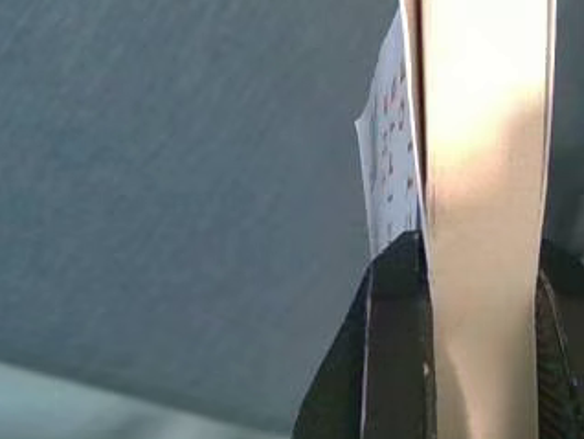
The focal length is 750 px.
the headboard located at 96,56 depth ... 290 millimetres
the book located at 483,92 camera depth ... 87 millimetres
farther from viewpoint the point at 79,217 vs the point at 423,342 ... the point at 79,217
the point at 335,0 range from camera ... 346 millimetres
